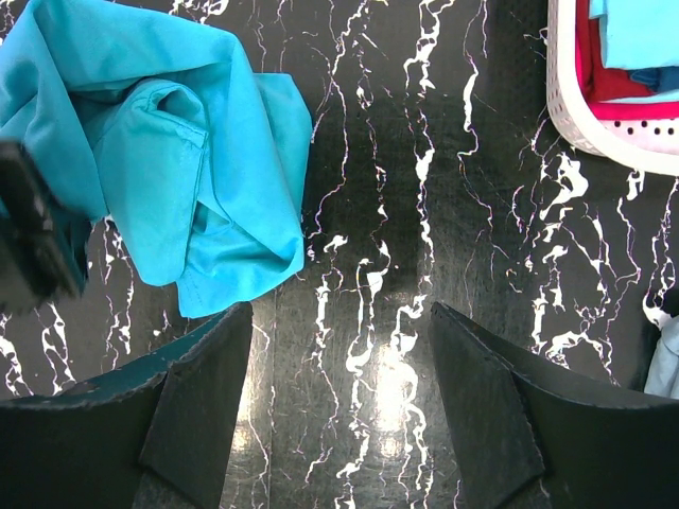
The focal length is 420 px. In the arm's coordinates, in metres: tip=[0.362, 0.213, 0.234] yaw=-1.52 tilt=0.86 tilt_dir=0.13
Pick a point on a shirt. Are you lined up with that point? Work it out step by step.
Shirt: at (159, 148)
Going straight down, the gripper lands at: (367, 276)
Error right in the image ≈ -0.151 m
Error up in the image ≈ 0.102 m
Image right, in the arm's axes = (cos(yaw), sin(yaw)) = (cos(-1.52), sin(-1.52)) = (0.051, -0.999)
Image up, in the arm's axes = (-sin(yaw), cos(yaw)) = (0.999, 0.051)
Move = error right · image right + error up · image up = -0.151 · (0.051, -0.999) + 0.102 · (0.999, 0.051) = (0.094, 0.156) m
Target = tip + move = (0.362, 0.213) + (0.094, 0.156) = (0.456, 0.369) m
Distance to move = √(0.094² + 0.156²) = 0.182 m
Lined up (within 0.02 m)? 0.182 ≥ 0.02, so no
